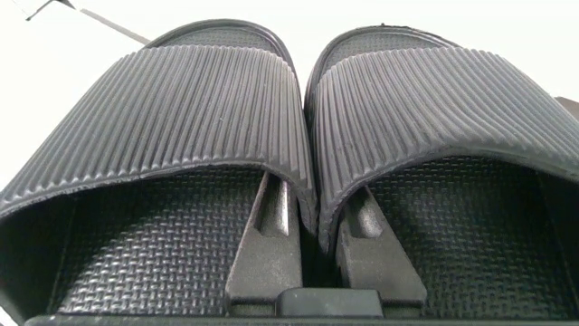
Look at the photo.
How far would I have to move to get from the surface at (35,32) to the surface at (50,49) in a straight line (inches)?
The distance is about 6.6 in.
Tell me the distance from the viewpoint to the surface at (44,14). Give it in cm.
Roughly 163.6 cm.
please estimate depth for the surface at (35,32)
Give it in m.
1.586 m or so.
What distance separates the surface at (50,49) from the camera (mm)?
About 1536 mm.
